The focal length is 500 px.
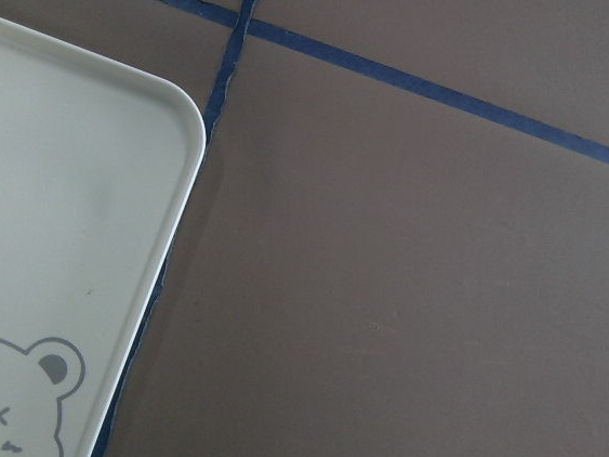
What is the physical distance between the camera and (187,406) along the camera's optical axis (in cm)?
29.5

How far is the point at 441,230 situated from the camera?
306 millimetres

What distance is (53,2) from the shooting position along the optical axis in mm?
287

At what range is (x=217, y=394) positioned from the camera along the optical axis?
0.973ft

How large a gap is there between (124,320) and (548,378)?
258 mm

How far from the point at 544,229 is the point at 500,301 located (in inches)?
2.10

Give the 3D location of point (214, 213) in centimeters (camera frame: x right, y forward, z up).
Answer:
(-5.2, 29.5, 0.9)

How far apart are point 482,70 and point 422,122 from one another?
0.166 ft

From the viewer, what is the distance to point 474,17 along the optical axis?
0.305 m

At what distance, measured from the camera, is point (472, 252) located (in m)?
0.307

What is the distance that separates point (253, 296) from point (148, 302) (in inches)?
2.36

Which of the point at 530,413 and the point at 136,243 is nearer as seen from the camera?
the point at 136,243

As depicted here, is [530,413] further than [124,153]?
Yes

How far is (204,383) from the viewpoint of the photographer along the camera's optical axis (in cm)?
29.6

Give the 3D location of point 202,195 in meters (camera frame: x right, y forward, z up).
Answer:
(-0.059, 0.295, 0.019)

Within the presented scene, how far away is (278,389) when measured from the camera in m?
0.299

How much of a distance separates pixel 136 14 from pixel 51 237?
0.447 feet

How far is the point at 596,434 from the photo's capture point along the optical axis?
0.314 m

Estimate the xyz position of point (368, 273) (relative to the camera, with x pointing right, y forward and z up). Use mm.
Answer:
(38, 303, -27)

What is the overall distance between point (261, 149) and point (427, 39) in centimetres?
12.2
